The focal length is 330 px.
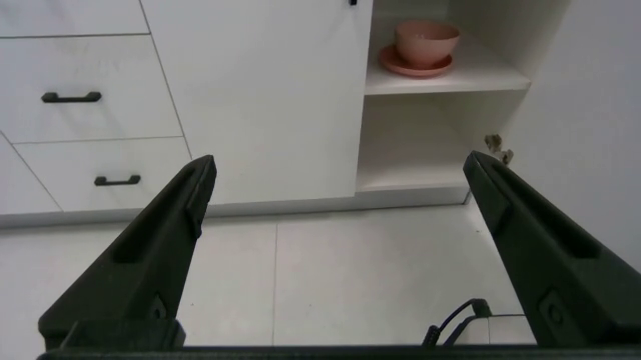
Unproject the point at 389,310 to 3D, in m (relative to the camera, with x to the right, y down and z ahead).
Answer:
(0.156, 0.290, 0.762)

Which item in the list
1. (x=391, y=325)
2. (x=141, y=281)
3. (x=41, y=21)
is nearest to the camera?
(x=141, y=281)

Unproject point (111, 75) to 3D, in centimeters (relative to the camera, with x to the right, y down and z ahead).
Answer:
(-39.8, -20.9, 61.7)

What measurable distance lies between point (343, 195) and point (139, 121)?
501mm

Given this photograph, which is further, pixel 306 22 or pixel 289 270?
pixel 289 270

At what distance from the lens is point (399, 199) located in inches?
38.18

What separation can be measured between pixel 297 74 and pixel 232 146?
22.3 centimetres

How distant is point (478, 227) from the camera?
0.93m

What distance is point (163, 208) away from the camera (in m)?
0.10

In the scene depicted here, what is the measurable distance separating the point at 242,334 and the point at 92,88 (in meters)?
0.59

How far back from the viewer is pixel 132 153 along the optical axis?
0.73 m

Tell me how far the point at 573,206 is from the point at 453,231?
30.6 centimetres

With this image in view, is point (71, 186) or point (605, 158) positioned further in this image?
point (71, 186)

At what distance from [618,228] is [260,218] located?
2.603 feet

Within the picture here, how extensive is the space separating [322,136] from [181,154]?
0.32 meters

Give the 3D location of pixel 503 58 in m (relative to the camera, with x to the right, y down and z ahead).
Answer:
(0.445, -0.313, 0.804)

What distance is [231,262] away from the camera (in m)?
0.85

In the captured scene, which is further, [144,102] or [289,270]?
[289,270]

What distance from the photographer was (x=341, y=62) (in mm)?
633

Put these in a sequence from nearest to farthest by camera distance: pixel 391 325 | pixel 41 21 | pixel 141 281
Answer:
pixel 141 281 → pixel 41 21 → pixel 391 325

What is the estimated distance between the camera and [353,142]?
761 millimetres

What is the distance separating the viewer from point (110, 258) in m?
0.08

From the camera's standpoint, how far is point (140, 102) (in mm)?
654
